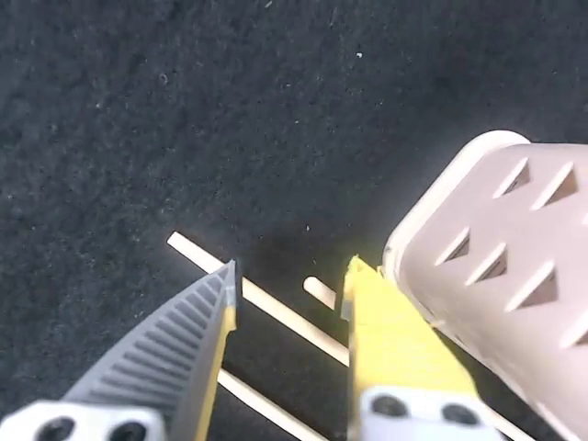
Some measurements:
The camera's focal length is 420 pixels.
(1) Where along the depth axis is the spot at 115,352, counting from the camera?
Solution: Approximately 9.0 centimeters
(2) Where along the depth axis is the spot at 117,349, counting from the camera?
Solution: Approximately 9.1 centimeters
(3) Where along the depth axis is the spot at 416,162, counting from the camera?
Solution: Approximately 14.5 centimeters
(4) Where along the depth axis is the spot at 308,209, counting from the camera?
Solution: Approximately 14.2 centimeters
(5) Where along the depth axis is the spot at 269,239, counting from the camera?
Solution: Approximately 14.3 centimeters
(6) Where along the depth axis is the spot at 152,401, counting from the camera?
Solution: Approximately 7.9 centimeters
